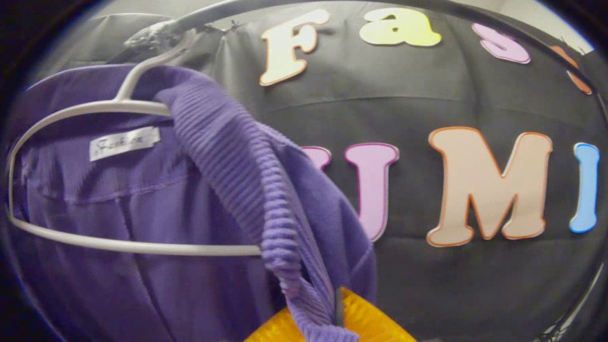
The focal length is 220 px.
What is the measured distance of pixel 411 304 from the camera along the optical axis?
39.8 centimetres

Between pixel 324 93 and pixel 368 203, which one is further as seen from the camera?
pixel 324 93

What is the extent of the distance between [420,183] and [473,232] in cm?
18.5

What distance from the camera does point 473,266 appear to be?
0.346 meters

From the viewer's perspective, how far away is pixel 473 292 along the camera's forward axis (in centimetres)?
33.0

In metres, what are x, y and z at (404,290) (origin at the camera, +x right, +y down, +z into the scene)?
(0.247, 0.331, 0.414)

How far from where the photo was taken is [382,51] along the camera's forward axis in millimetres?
490

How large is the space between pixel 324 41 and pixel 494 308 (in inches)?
40.12

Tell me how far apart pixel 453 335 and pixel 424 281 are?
0.840 feet

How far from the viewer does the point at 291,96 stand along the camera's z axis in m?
0.590

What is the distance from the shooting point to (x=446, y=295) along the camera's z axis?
1.188 feet

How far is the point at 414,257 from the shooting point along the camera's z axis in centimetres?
41.8

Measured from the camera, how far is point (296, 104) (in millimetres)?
580

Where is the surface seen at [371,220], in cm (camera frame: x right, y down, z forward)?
(15.7, 12.9, 47.0)

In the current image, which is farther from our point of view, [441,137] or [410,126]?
[410,126]

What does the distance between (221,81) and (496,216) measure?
99.5cm
